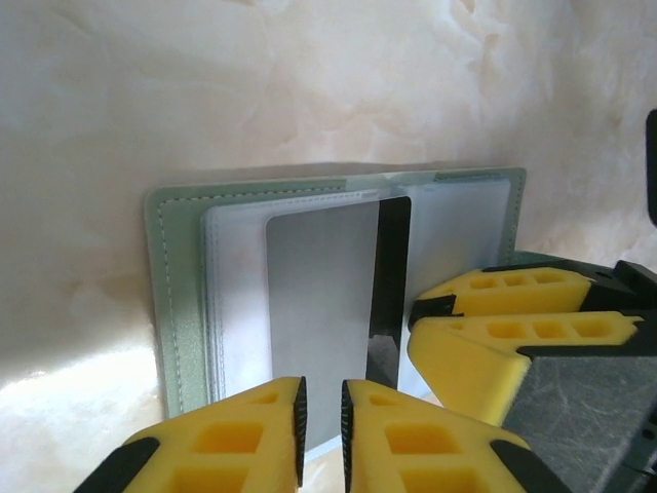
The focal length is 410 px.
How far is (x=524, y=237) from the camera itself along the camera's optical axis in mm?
206

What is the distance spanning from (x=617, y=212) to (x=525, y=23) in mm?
173

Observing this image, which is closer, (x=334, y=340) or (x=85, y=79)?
(x=85, y=79)

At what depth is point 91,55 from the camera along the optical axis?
0.083 metres

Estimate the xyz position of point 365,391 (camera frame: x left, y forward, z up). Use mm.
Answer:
(-9, 81, -29)

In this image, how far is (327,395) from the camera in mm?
147

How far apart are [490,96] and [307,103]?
0.086 metres

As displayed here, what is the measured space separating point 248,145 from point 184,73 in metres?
0.023

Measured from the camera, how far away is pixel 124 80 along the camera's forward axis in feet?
0.286

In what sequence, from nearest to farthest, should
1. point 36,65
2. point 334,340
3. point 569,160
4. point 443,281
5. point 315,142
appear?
1. point 36,65
2. point 315,142
3. point 334,340
4. point 443,281
5. point 569,160

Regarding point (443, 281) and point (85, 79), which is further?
point (443, 281)

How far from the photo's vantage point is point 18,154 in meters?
0.080

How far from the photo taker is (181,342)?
0.112m

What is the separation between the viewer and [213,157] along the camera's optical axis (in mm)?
103

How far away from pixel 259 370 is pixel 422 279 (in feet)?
0.242

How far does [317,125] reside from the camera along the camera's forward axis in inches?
4.65

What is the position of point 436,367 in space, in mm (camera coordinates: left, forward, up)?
(-38, 132, -39)

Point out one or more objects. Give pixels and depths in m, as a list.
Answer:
- grey credit card (319, 298): 0.134 m
- card holder (181, 308): 0.109 m
- marbled table (308, 82): 0.113 m
